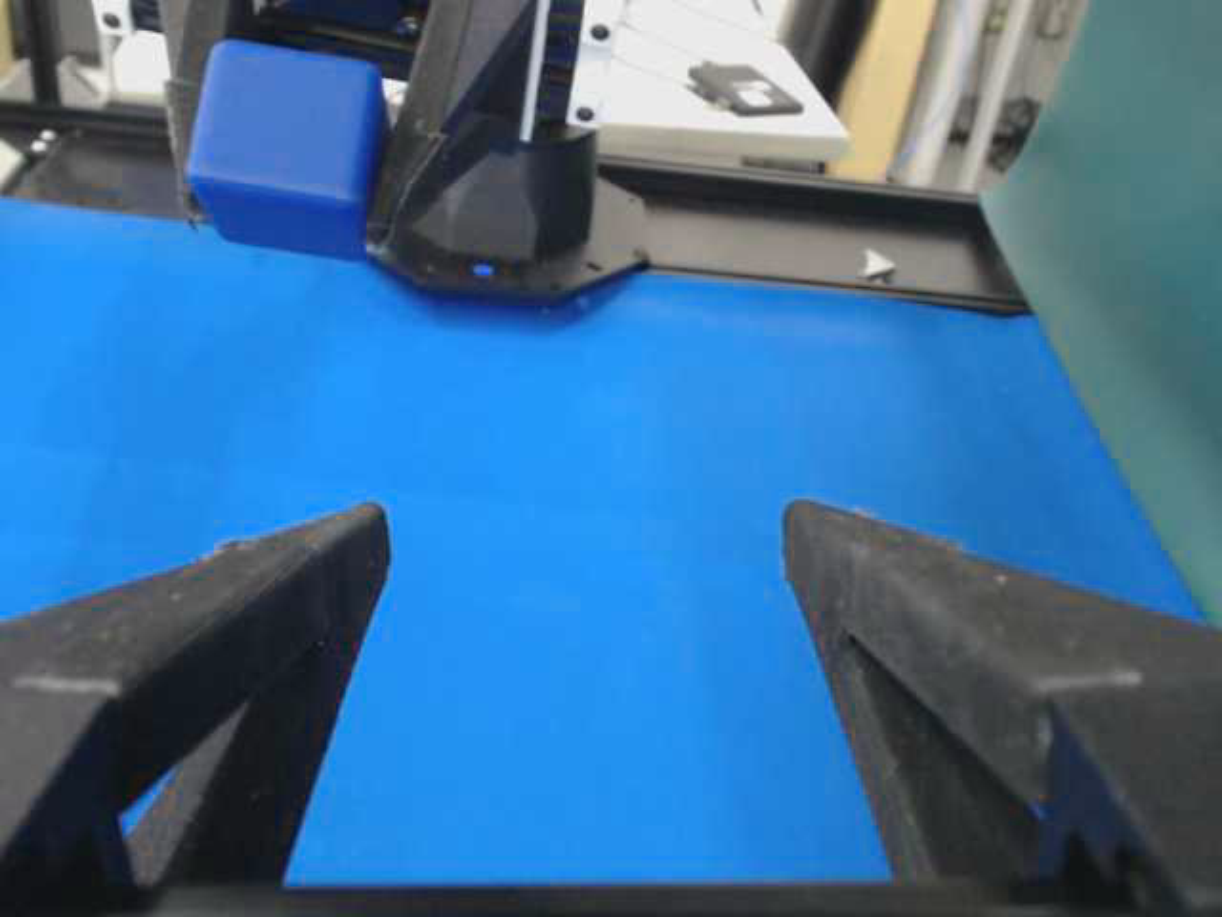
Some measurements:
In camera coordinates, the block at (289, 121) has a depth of 28.0 cm.
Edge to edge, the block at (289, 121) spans 4.0 cm.
